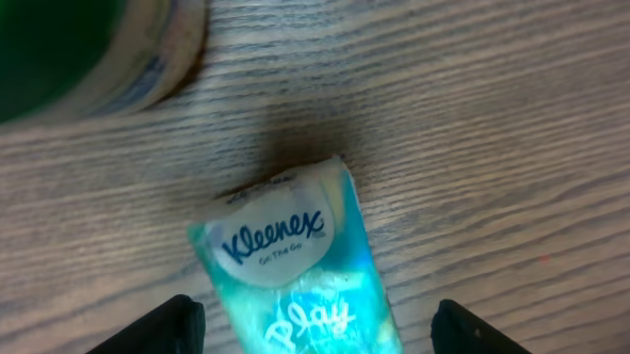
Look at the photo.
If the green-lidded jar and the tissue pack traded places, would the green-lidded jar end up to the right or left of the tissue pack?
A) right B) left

A

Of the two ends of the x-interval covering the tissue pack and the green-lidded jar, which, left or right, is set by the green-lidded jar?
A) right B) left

B

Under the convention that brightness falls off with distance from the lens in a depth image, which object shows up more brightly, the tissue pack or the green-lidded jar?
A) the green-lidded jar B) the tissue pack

A

